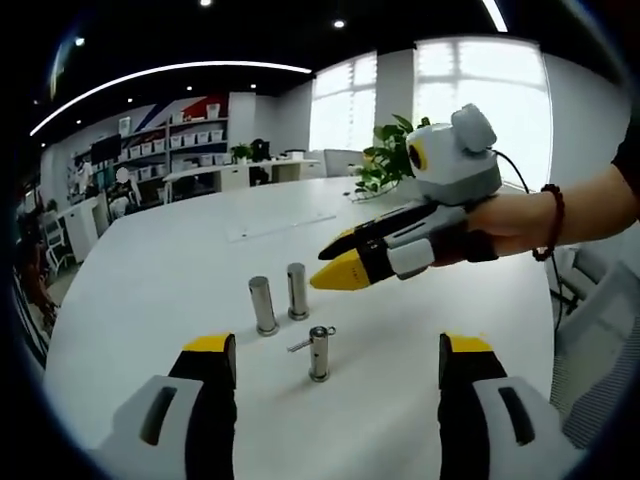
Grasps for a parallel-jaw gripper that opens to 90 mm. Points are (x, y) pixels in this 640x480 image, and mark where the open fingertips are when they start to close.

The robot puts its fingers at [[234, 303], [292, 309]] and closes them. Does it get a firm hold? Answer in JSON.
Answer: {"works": true}

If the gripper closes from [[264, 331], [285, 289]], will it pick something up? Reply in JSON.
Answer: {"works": false, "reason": "blocked"}

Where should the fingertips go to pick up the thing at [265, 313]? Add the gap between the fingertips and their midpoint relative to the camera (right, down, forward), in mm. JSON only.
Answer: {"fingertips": [[249, 327], [272, 287]], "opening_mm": 64, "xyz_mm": [-71, 63, 200]}

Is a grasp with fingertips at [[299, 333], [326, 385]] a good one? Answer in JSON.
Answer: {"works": true}

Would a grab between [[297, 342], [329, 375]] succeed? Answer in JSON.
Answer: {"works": true}

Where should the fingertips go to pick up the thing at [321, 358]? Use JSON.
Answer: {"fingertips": [[296, 339], [332, 379]]}

